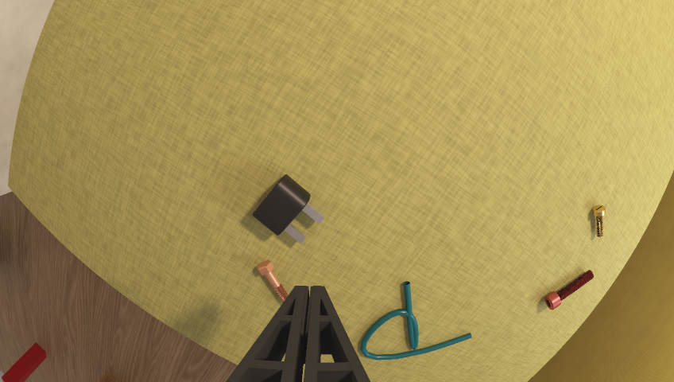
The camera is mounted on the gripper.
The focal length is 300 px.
Estimate the camera's range to the bolt at pixel (269, 271). 0.24 m.
Give me the range from the camera to the plug at pixel (286, 208). 0.21 m.
How far into the scene is pixel (311, 147), counting from the camera? 0.23 m.
Work out how far pixel (261, 138) is from the camera's viewpoint. 0.22 m.
